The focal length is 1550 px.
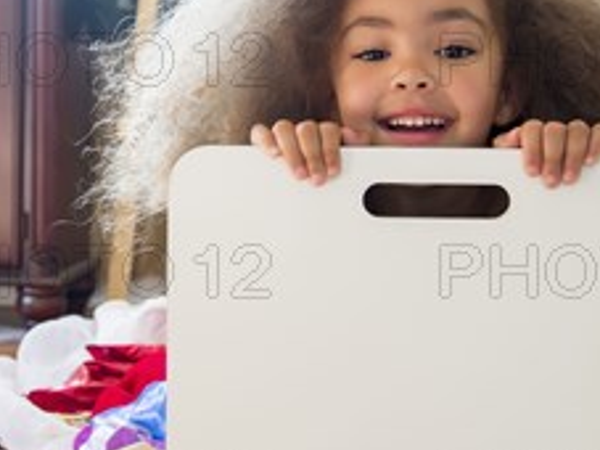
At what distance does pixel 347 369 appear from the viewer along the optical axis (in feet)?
3.56

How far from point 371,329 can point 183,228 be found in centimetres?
15

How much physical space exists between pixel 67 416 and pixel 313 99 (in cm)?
72

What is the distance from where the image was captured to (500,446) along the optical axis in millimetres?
1083

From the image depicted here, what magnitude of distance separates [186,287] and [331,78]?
308mm

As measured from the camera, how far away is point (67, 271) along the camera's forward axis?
8.95 ft

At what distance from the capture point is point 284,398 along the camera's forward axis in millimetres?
1088

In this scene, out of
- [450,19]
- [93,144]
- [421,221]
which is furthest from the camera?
[93,144]

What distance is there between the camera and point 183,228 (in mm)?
1083

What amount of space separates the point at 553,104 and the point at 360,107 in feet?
0.55

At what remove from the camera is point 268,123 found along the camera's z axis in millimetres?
1307

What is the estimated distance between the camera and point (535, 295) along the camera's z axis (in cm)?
107

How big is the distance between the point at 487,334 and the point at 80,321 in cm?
127

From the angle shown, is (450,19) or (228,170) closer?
(228,170)

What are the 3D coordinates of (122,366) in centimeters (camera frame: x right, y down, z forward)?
(-22, 18, 197)

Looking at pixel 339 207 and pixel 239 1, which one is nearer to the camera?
pixel 339 207

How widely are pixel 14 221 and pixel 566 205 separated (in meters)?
1.69

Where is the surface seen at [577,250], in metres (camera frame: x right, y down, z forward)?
(0.19, 0.02, 1.07)

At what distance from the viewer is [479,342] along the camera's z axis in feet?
3.54

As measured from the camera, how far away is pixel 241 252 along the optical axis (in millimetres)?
1081

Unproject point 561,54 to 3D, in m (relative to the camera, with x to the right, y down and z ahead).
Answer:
(0.22, -0.14, 1.31)

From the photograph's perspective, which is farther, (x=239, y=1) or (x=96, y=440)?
(x=96, y=440)

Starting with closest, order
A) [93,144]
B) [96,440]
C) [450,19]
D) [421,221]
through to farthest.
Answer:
[421,221]
[450,19]
[96,440]
[93,144]
